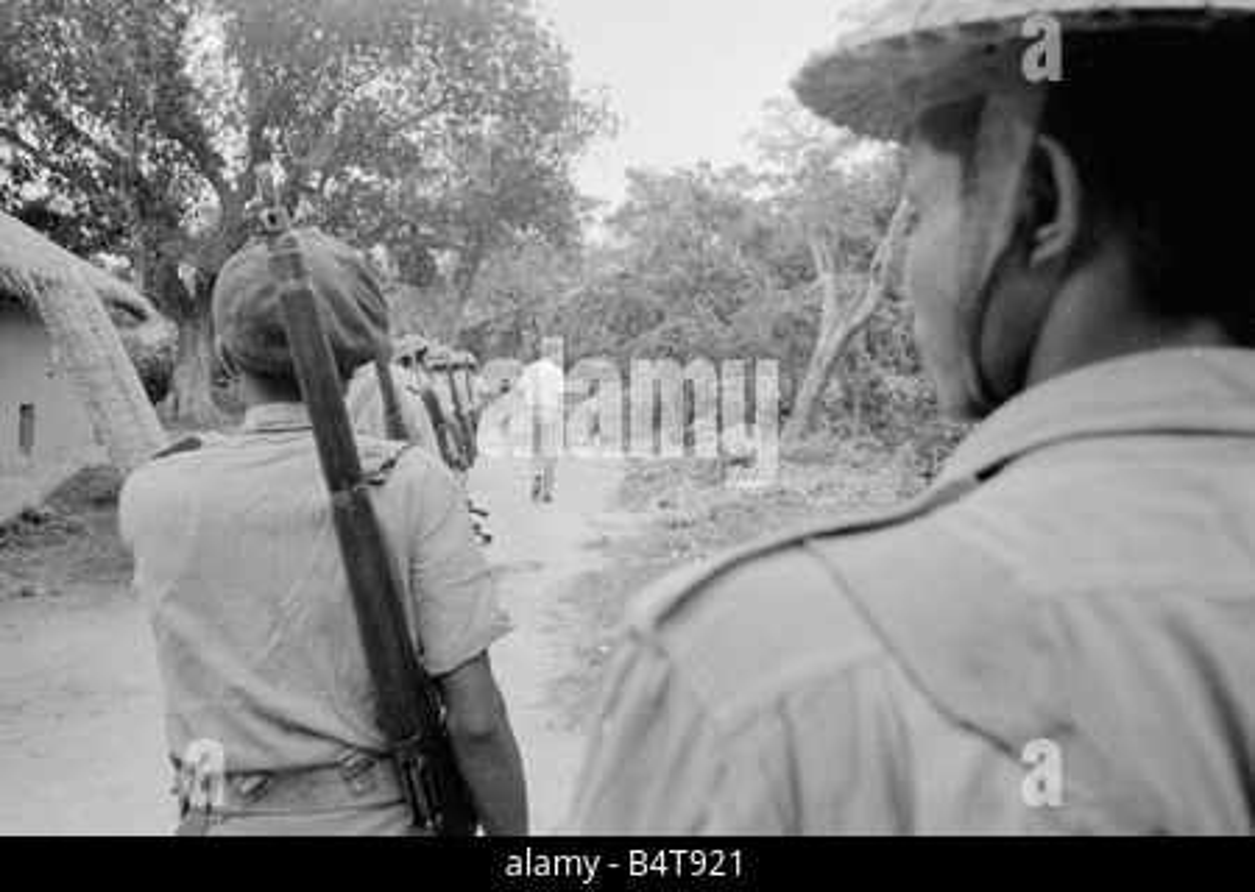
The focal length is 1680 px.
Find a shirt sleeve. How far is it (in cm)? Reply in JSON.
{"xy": [450, 581], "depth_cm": 233.0}
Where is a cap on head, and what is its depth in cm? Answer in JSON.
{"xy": [266, 316], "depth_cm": 235.4}
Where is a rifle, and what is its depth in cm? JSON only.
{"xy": [363, 553], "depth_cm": 219.2}
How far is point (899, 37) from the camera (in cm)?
149.8
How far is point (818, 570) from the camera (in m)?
1.367
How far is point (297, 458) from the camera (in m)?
2.307
